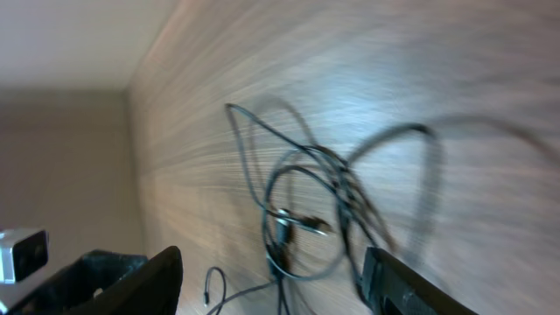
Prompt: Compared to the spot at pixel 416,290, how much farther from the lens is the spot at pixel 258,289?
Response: 25.4 centimeters

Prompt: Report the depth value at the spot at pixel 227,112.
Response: 32.9 centimeters

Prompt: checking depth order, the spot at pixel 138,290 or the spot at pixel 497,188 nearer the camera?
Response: the spot at pixel 138,290

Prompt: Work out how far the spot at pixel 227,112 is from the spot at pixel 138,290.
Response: 27.8 centimeters

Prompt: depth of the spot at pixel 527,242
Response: 11.9 centimeters

